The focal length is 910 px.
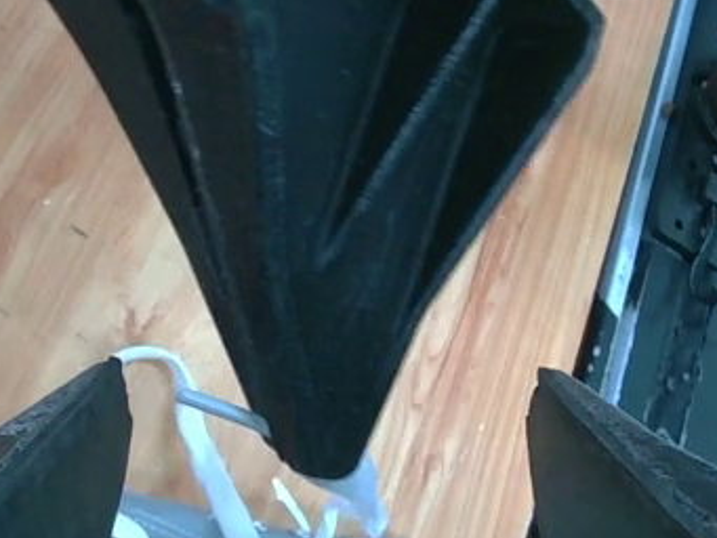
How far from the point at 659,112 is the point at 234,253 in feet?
1.501

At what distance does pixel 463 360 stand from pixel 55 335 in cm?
18.6

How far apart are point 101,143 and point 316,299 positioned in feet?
0.925

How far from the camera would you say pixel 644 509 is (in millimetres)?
95

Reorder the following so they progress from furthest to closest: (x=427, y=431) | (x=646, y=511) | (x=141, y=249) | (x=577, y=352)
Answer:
1. (x=577, y=352)
2. (x=427, y=431)
3. (x=141, y=249)
4. (x=646, y=511)

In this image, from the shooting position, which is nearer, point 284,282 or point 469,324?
point 284,282

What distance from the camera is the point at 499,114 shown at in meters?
0.138

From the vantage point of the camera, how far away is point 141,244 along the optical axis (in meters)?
0.377

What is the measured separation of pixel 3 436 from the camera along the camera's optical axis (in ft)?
0.357

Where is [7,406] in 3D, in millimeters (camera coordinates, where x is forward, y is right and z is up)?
(340, -133, -52)

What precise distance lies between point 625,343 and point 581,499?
1.239 feet

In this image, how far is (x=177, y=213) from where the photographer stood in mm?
126

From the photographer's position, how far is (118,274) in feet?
1.215

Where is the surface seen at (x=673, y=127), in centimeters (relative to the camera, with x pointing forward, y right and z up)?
(52.3, 18.0, 8.1)

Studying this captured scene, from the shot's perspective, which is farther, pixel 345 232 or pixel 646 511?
pixel 345 232

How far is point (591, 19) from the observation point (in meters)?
0.131

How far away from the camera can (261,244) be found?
11.5cm

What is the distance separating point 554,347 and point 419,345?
0.076 m

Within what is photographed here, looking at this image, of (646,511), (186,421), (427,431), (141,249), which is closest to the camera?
(646,511)

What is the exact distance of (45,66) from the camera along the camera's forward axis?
0.378m

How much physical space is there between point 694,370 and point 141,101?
1.418ft

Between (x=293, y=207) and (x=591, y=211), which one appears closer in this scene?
(x=293, y=207)

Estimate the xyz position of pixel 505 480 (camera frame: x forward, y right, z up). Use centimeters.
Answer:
(42.6, 6.8, -9.9)
